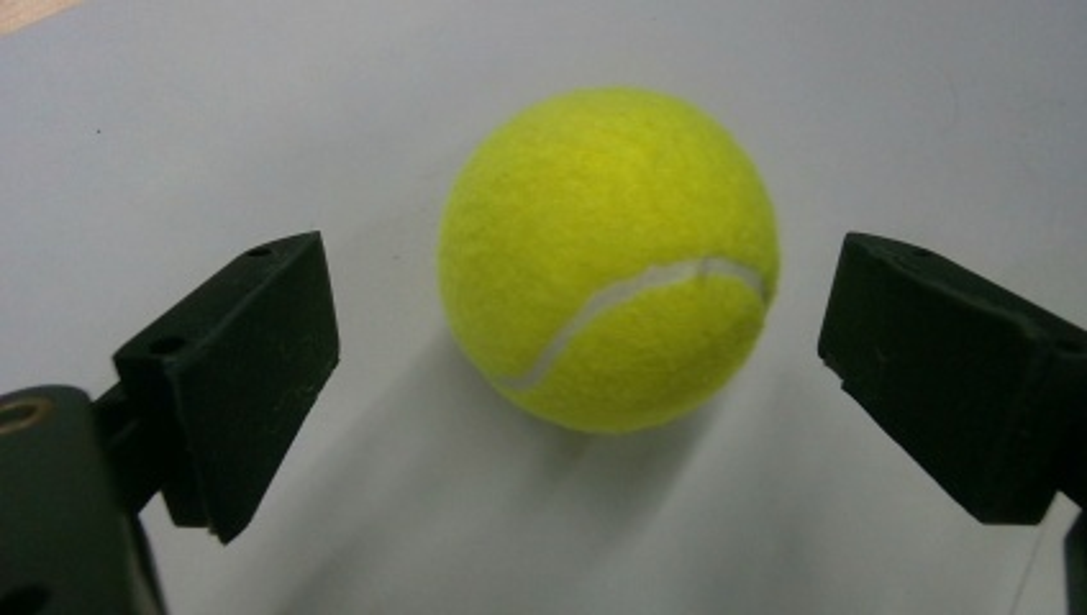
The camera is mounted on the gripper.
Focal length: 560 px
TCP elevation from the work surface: 3.5 centimeters
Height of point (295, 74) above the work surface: 0.0 centimeters
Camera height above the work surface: 12.9 centimeters
